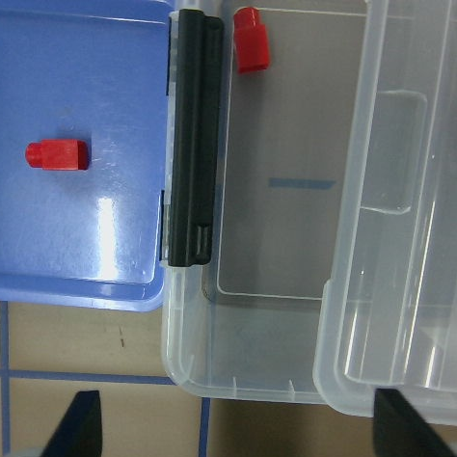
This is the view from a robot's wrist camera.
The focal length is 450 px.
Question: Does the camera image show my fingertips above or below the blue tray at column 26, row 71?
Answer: In the camera image, the fingertips are below the blue tray at column 26, row 71.

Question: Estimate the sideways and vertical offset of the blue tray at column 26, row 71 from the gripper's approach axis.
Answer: The gripper should go 8.0in to the left and 7.7in up.

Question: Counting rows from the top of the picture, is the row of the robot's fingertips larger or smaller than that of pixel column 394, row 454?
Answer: The row number is smaller for the robot's fingertips.

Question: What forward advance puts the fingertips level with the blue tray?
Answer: 13.3in in the pointing direction.

